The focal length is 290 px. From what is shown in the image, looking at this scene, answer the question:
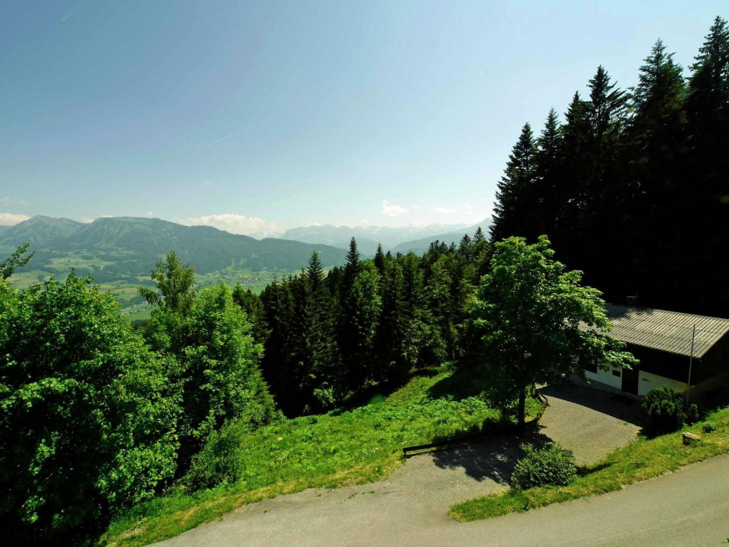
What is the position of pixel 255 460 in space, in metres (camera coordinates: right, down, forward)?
(-6.99, 11.97, 18.89)

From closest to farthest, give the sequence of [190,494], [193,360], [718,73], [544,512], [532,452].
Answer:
[544,512], [532,452], [190,494], [193,360], [718,73]

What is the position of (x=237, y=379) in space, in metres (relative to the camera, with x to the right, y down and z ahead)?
(-9.56, 7.94, 22.14)

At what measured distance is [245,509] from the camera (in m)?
13.0

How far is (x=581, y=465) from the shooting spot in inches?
556

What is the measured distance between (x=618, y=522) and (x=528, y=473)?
10.9ft

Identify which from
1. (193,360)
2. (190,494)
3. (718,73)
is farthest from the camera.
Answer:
(718,73)

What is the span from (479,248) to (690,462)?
6508 cm

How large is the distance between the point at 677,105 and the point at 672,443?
30.2m

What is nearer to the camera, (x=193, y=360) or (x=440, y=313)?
(x=193, y=360)

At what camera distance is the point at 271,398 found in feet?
102

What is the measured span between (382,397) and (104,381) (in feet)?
86.8

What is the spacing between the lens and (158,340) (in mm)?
19766

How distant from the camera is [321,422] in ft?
82.7

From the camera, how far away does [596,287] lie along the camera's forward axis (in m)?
34.0

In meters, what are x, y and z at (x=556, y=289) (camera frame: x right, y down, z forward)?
(9.77, 0.81, 15.01)

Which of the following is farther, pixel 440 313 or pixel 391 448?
pixel 440 313

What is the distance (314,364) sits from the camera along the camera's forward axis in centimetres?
3625

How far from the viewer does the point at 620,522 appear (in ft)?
29.1

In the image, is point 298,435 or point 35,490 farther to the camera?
point 298,435

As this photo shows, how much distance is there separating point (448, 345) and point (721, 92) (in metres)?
36.2

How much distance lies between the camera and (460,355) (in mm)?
41594

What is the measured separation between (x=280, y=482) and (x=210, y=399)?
8.42m
